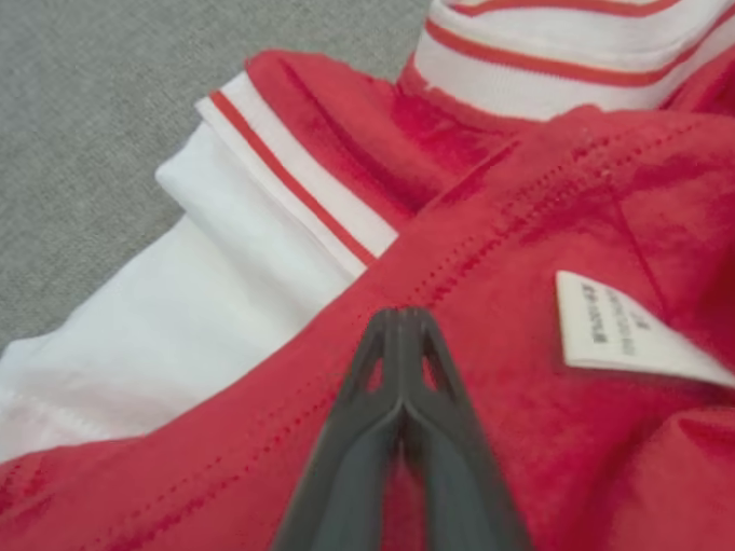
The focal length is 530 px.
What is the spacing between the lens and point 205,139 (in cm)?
12.7

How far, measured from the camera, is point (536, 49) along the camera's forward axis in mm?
125

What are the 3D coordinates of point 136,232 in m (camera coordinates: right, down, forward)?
(-0.059, -0.011, 0.138)

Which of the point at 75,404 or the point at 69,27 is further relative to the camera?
the point at 69,27

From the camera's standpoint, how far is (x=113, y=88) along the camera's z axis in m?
0.153

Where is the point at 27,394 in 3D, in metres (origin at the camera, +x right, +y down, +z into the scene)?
(-0.072, 0.025, 0.111)

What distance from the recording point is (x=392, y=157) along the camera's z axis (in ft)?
0.402

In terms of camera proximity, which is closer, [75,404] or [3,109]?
[75,404]

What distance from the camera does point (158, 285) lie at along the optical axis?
0.387ft

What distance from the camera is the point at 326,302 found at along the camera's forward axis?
11.5cm

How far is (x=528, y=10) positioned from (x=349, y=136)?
54mm

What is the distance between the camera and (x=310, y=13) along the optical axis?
16.0cm

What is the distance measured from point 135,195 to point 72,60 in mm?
51

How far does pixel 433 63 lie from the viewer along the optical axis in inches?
5.03

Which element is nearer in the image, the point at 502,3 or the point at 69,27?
the point at 502,3

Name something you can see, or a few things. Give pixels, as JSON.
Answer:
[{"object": "white label", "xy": [624, 341]}]

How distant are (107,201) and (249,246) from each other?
49mm
